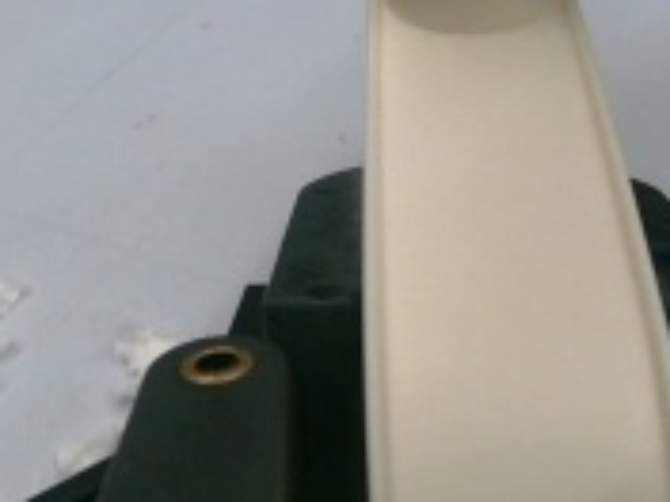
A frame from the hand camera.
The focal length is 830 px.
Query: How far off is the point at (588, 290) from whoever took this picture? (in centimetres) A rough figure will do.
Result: Maybe 7 centimetres.
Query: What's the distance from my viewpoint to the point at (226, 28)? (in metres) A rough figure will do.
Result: I'd say 0.40 metres.
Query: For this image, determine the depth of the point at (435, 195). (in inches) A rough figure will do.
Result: About 3 inches.
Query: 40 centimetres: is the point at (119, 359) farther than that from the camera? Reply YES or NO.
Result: NO
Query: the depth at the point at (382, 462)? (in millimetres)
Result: Around 69 millimetres.
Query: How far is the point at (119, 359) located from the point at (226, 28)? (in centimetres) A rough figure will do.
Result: It comes to 19 centimetres.
